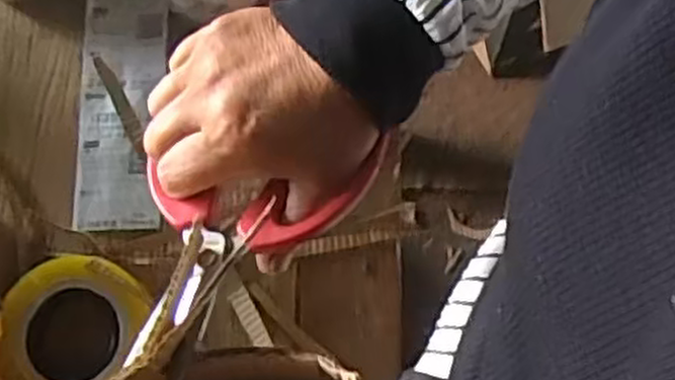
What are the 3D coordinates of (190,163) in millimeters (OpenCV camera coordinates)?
(-67, -12, 369)

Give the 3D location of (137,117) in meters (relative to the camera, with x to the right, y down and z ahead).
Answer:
(-0.178, -0.065, 0.712)

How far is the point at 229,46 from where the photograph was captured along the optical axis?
374 mm

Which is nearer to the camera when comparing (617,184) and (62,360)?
(617,184)

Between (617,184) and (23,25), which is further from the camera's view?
(23,25)

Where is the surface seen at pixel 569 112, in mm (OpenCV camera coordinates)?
(65, -22, 226)

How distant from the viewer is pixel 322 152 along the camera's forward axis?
0.370 meters

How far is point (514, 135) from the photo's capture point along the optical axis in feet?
4.270

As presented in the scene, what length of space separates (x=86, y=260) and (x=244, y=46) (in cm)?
32.1

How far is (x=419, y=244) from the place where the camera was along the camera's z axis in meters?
1.326

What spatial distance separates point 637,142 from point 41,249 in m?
0.581

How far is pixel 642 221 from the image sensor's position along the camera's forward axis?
19.9 centimetres

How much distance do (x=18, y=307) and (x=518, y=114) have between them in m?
0.894

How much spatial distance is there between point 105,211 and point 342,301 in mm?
215

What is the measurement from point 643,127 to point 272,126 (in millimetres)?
191

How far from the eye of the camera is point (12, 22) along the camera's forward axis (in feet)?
2.396

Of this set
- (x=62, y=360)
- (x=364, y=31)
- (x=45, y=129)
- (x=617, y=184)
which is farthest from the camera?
(x=45, y=129)

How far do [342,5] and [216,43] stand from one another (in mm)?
63

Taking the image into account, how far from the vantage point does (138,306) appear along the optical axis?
23.87 inches

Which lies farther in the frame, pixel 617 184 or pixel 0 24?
pixel 0 24

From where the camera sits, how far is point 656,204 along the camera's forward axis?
0.196 metres

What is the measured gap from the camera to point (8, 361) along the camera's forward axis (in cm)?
60.0

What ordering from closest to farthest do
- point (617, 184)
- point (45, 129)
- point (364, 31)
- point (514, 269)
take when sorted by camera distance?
point (617, 184)
point (514, 269)
point (364, 31)
point (45, 129)
